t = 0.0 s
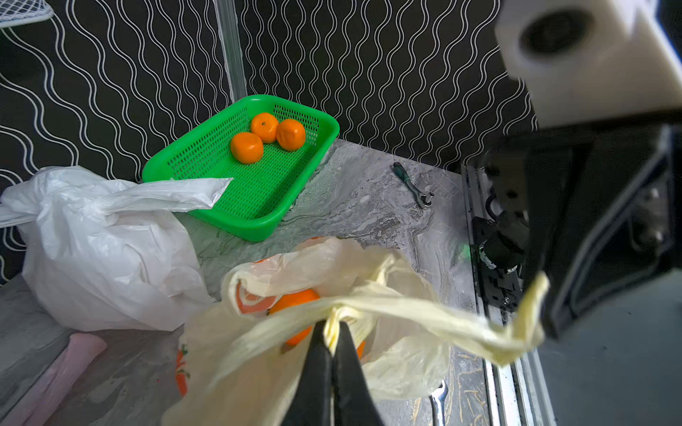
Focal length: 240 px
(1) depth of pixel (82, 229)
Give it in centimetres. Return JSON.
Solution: {"answer_cm": 24.2}
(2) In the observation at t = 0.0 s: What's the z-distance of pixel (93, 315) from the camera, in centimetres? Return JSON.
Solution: {"answer_cm": 26.7}
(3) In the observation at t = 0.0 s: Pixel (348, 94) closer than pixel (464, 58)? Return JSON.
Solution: {"answer": false}
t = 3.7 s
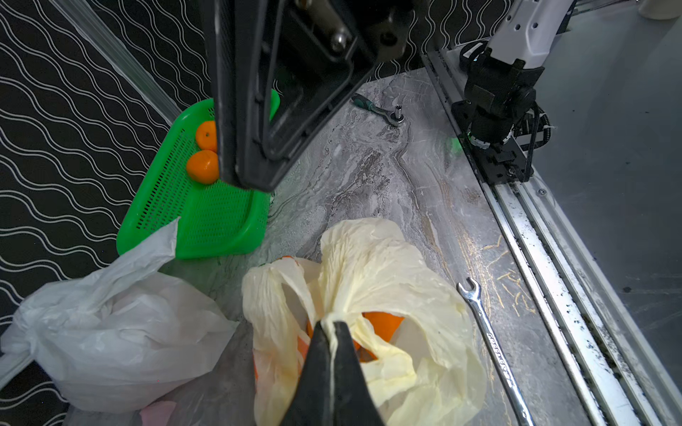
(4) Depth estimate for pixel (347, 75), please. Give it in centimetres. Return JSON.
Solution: {"answer_cm": 11.0}
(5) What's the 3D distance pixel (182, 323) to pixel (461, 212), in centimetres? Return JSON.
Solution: {"answer_cm": 43.9}
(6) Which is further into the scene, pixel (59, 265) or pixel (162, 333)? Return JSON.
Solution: {"answer": "pixel (59, 265)"}
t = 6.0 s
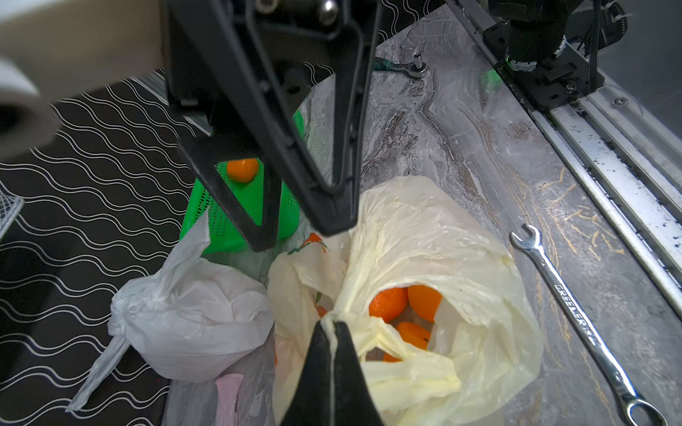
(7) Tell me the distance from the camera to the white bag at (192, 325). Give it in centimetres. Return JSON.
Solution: {"answer_cm": 30.2}
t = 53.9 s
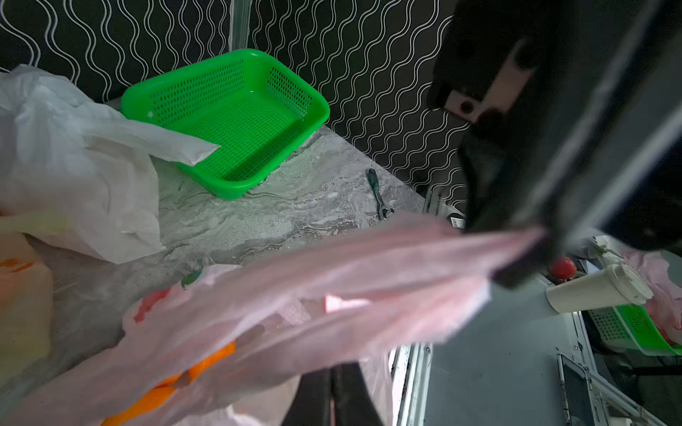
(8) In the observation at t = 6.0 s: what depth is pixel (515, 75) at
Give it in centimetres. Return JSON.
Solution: {"answer_cm": 36.5}
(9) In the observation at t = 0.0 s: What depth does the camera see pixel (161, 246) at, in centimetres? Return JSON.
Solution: {"answer_cm": 30.1}
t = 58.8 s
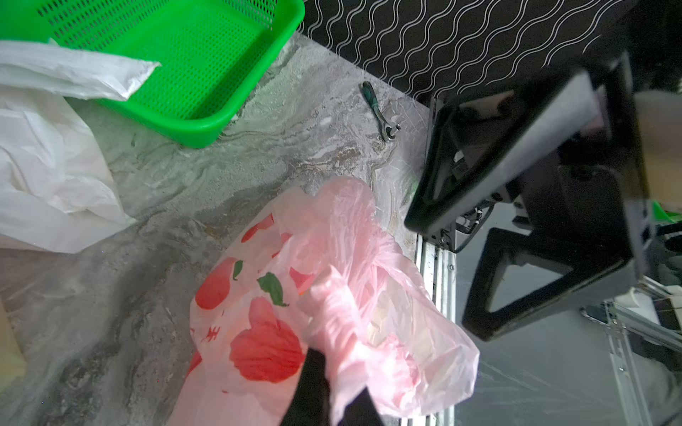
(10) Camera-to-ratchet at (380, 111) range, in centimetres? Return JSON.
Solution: {"answer_cm": 55.7}
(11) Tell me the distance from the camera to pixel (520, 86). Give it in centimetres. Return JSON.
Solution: {"answer_cm": 9.7}
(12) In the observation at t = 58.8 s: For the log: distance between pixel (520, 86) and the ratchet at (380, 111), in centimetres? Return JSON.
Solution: {"answer_cm": 48.6}
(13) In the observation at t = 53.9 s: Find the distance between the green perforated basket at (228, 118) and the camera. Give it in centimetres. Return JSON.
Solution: {"answer_cm": 58.3}
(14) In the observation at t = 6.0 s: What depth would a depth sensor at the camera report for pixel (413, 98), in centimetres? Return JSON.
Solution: {"answer_cm": 46.2}
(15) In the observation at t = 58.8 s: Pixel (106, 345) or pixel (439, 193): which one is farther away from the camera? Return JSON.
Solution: {"answer": "pixel (106, 345)"}
